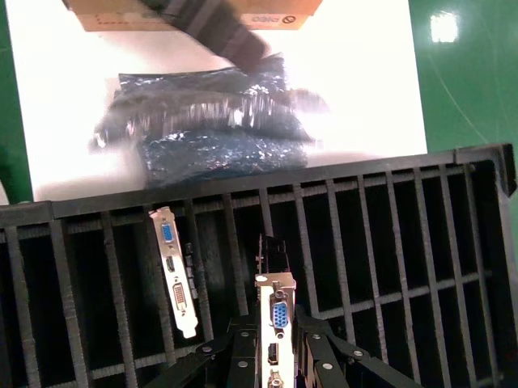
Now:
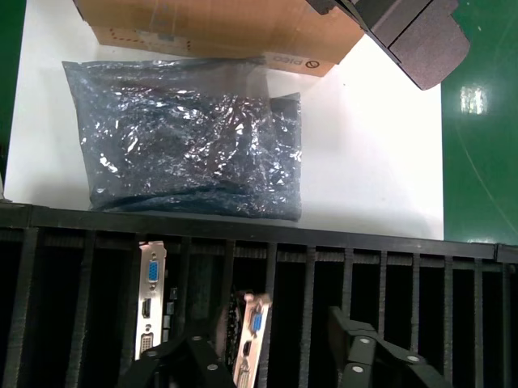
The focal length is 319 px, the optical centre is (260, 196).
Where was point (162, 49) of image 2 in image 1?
[146, 27]
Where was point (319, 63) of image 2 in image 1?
[295, 17]
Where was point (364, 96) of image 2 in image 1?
[341, 42]
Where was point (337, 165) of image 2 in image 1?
[326, 111]
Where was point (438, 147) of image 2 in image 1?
[415, 79]
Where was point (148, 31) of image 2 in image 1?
[132, 12]
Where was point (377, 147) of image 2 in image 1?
[360, 89]
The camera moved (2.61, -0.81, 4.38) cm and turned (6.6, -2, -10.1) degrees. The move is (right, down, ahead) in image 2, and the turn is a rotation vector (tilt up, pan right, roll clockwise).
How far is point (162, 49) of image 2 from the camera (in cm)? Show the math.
In image 1: (146, 27)
Lens distortion: small
With the camera's turn undone = (146, 27) rotated by (-6.6, 2, 10.1) degrees = (190, 58)
Parallax in x = 190 - 162 = 28 px
Pixels from centre = 190 - 260 = -70 px
Depth = (focal length × move right - pixels from centre × move ahead) / parallax = (319 × 2.61 - (-70) × 4.38) / 28 = (832.59 - (-306.6)) / 28 = 1139.19 / 28 = 40.7 cm
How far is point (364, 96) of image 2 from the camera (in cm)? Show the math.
In image 1: (341, 42)
Lens distortion: small
With the camera's turn undone = (341, 42) rotated by (-6.6, 2, 10.1) degrees = (371, 100)
Parallax in x = 371 - 364 = 7 px, too small to triangulate
Depth by eye ≈ 48.0 cm
